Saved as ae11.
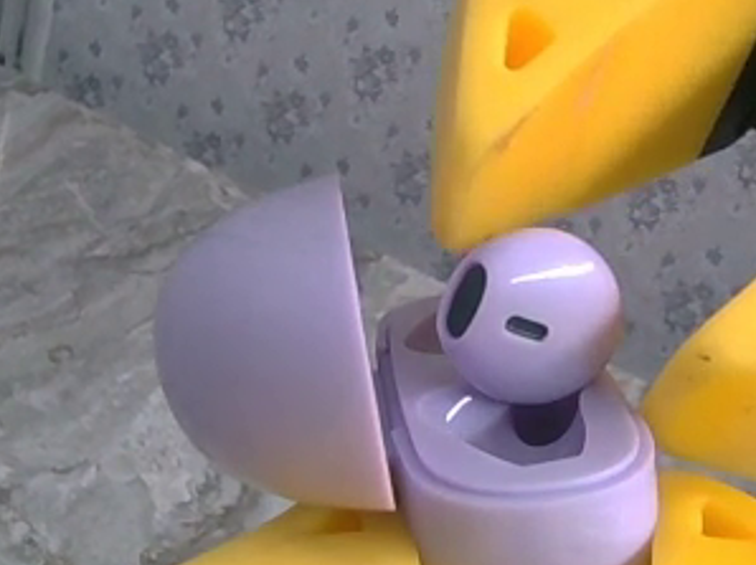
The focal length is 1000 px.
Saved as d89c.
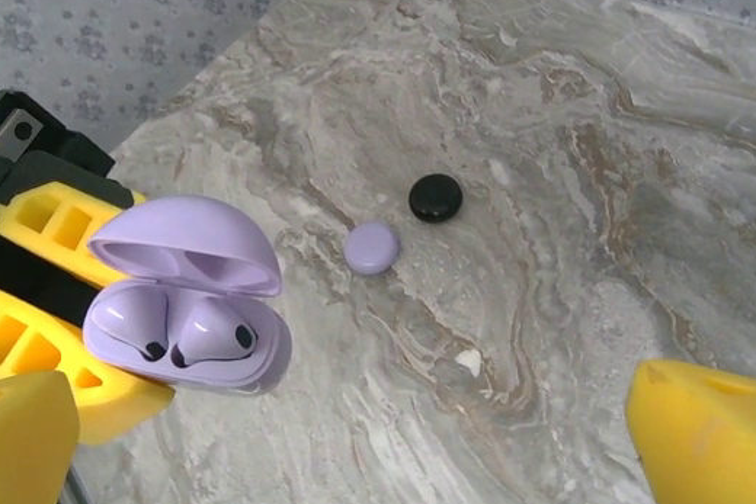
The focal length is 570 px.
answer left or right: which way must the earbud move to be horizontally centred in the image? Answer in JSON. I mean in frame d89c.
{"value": "right"}
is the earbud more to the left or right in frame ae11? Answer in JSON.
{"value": "right"}
